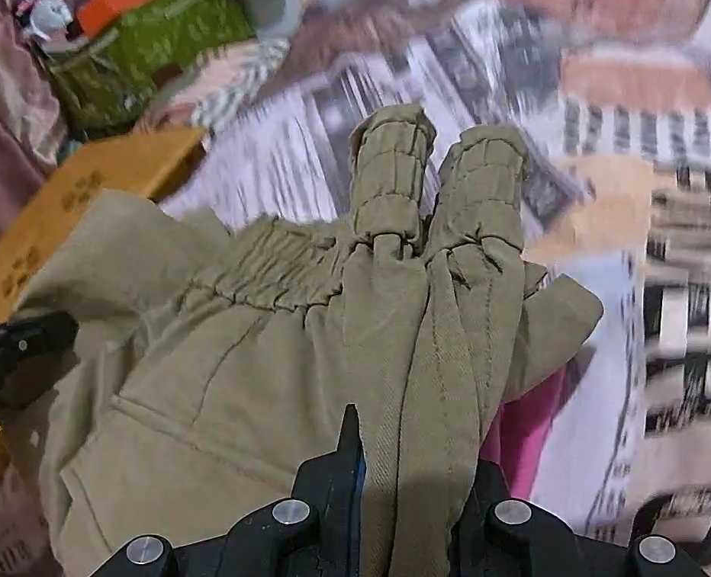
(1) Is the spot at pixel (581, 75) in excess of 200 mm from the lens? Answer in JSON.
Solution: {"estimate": true}
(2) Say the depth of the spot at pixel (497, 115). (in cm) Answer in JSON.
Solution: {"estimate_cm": 30}
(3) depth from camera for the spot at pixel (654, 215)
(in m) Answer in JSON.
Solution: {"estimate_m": 0.18}
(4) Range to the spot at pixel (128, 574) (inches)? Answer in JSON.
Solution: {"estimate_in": 2}
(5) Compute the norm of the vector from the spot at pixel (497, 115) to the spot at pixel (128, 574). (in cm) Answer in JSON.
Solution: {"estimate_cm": 32}
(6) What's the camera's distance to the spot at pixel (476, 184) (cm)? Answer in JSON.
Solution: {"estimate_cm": 14}
